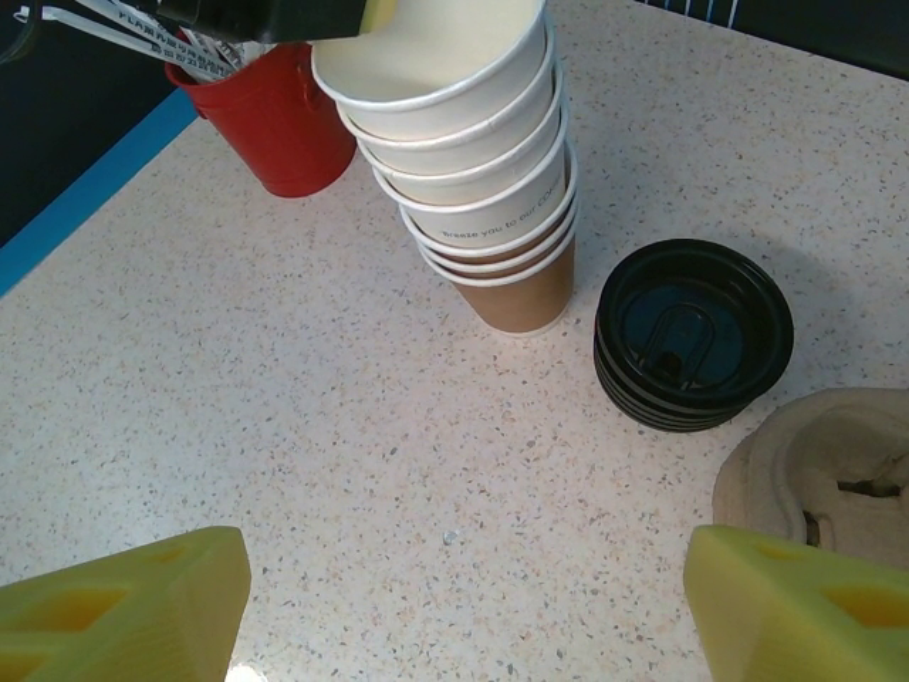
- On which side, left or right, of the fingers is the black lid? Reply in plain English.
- The black lid? right.
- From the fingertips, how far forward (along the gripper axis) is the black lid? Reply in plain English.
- Around 18.3 centimeters forward.
